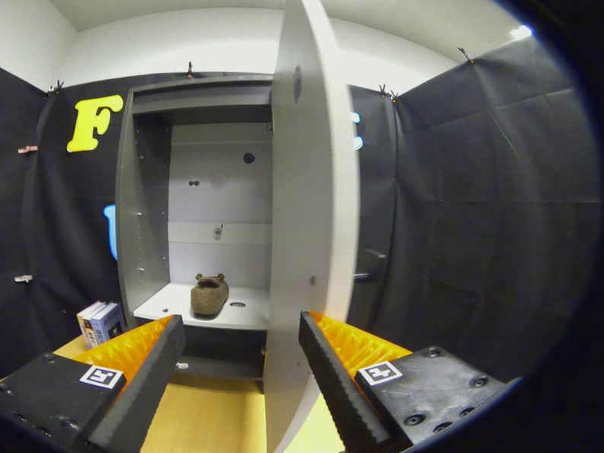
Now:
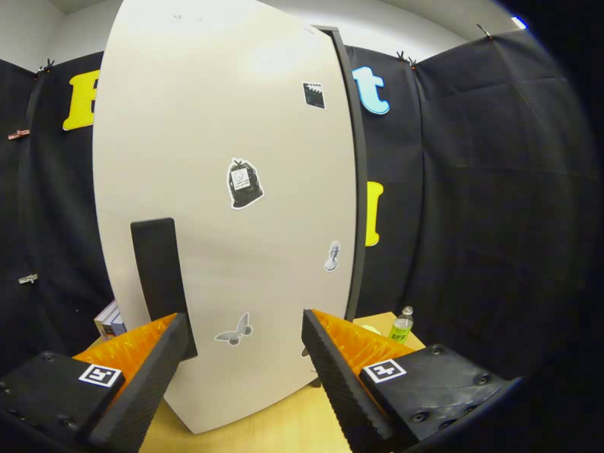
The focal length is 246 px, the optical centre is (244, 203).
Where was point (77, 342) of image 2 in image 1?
[59, 338]
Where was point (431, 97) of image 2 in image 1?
[407, 131]
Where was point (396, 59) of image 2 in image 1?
[378, 92]
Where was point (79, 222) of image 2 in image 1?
[77, 234]
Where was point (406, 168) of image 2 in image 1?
[378, 203]
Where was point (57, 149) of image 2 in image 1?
[60, 168]
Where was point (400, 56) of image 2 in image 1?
[382, 89]
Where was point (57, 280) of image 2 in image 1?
[50, 282]
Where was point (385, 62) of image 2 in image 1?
[366, 96]
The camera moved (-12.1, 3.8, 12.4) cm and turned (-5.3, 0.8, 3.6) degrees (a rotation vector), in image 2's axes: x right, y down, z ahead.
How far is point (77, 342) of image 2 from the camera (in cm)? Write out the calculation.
Match in image 1: (59, 338)
Lens distortion: too large to triangulate
Depth ≈ 76.2 cm
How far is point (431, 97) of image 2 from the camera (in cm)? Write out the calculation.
Match in image 1: (407, 131)
Lens distortion: too large to triangulate
Depth ≈ 75.6 cm
